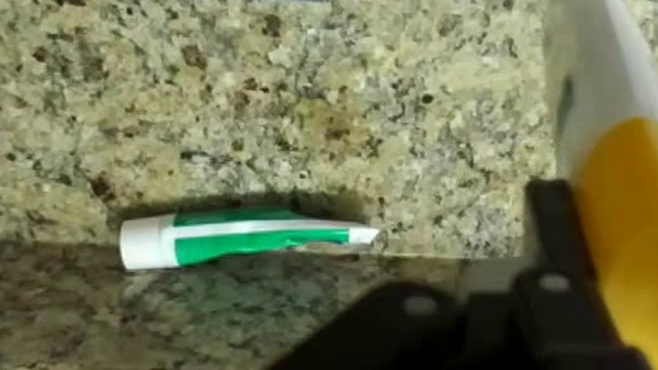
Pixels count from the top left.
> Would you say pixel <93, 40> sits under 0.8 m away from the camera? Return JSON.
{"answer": true}
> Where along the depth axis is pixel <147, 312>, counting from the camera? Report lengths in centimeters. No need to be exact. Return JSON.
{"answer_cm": 44}
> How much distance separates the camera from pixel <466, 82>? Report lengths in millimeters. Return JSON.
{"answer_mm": 418}
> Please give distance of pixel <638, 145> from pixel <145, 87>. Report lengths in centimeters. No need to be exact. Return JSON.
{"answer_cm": 30}
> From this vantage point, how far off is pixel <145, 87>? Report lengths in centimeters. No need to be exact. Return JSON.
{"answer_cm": 42}
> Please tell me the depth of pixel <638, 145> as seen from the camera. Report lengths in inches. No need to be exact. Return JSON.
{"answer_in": 6}
